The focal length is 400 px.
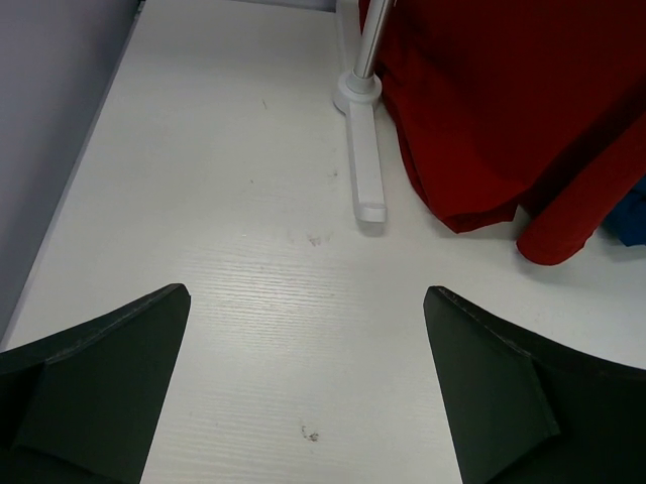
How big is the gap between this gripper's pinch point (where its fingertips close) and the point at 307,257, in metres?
0.26

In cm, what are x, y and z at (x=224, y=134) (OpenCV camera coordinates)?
(-11.2, -13.6, 46.9)

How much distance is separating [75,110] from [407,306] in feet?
1.49

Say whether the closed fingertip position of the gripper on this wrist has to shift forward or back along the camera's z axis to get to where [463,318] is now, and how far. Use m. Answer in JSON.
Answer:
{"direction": "back", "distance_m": 0.040}

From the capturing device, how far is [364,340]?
0.38 m

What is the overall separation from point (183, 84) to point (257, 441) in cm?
42.4

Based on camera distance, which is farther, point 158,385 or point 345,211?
point 345,211

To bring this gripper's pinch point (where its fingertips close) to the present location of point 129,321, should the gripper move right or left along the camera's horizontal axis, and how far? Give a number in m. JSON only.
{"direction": "left", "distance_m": 0.045}

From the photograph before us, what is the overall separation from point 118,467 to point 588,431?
0.10 m

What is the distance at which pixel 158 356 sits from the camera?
124 millimetres

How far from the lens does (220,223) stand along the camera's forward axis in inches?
16.56

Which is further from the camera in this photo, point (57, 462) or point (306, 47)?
point (306, 47)

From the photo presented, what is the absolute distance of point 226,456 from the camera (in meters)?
0.33

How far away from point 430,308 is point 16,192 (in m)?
0.44

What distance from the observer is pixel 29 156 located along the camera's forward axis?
410 mm

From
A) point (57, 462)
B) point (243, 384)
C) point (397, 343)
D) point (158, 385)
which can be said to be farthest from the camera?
point (397, 343)

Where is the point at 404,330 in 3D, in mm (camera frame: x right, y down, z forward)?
(83, 80, 385)

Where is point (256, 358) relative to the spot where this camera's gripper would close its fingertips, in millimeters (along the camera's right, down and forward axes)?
(-52, 85, 216)

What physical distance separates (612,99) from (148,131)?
453mm

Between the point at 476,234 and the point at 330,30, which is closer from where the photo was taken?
the point at 476,234

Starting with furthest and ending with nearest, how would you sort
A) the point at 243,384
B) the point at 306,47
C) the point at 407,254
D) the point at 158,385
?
the point at 306,47, the point at 407,254, the point at 243,384, the point at 158,385

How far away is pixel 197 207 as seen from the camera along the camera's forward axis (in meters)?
0.43

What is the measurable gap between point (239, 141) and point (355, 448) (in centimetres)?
34.8

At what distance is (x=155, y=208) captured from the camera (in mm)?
423

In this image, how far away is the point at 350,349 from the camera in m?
0.38

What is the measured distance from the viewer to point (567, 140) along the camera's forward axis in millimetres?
322

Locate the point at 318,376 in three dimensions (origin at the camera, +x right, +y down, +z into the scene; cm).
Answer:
(-0.1, 11.8, 36.3)
